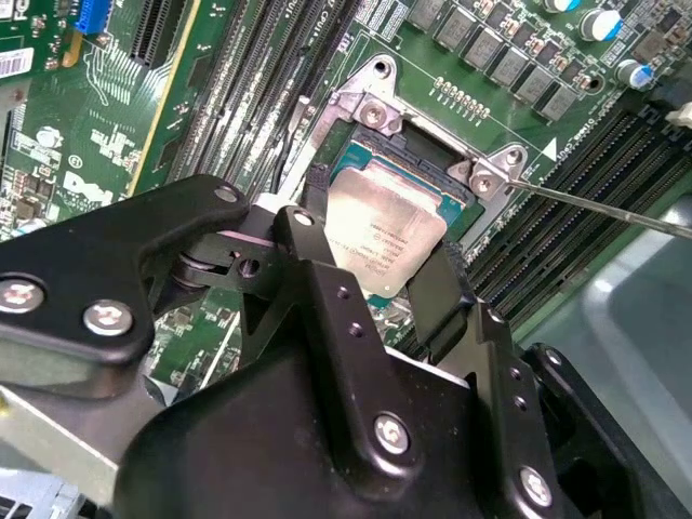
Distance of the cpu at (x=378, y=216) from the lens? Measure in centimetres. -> 14.4 cm
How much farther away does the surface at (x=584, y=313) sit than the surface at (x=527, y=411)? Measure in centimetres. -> 9.2 cm
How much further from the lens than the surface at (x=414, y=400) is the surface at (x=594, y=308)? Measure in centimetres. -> 9.3 cm
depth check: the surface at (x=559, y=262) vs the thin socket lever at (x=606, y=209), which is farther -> The surface at (x=559, y=262)
